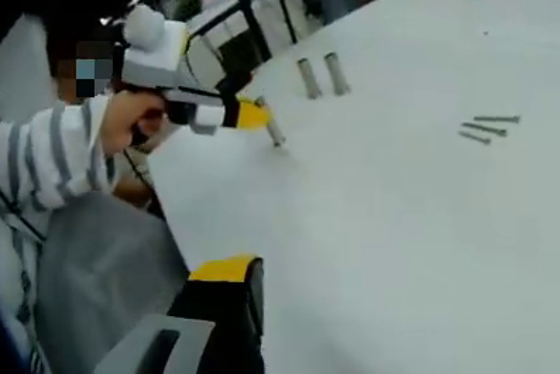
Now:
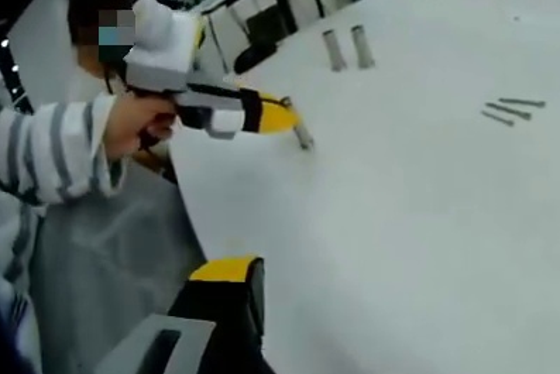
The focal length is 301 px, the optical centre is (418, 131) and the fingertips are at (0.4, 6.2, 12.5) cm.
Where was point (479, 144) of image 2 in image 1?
[458, 163]
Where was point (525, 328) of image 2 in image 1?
[521, 337]
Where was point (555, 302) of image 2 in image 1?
[547, 311]
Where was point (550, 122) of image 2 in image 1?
[528, 135]
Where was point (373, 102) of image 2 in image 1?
[351, 128]
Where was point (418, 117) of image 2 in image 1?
[396, 141]
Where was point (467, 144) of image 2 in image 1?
[447, 164]
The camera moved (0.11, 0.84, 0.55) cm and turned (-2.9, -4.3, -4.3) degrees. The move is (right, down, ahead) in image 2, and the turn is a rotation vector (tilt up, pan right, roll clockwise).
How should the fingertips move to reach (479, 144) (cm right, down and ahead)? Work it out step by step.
In image 1: (458, 163)
Lens distortion: small
With the camera's turn undone = (458, 163) rotated by (2.9, 4.3, 4.3) degrees = (479, 152)
Disparity in y = 152 − 144 = 8 px, too small to triangulate
Estimated depth ≈ 28.2 cm
Right of the camera = (x − centre x) × depth ÷ focal length = (479 − 418) × 28.2 ÷ 301 = 5.7 cm
Down from the camera = (y − centre y) × depth ÷ focal length = (144 − 131) × 28.2 ÷ 301 = 1.2 cm
From the fingertips = (right, down, depth) − fingertips = (5.7, 1.2, 28.2) − (0.4, 6.2, 12.5) = (5.3, -5.0, 15.7) cm
Between the fingers? no
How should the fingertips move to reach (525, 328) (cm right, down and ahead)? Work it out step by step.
In image 1: (521, 337)
Lens distortion: too large to triangulate
Estimated depth ≈ 15.0 cm
Right of the camera ≈ 6.7 cm
Down from the camera ≈ 12.3 cm
From the fingertips = (right, down, depth) − fingertips = (6.7, 12.3, 15.0) − (0.4, 6.2, 12.5) = (6.3, 6.1, 2.5) cm
Between the fingers? no
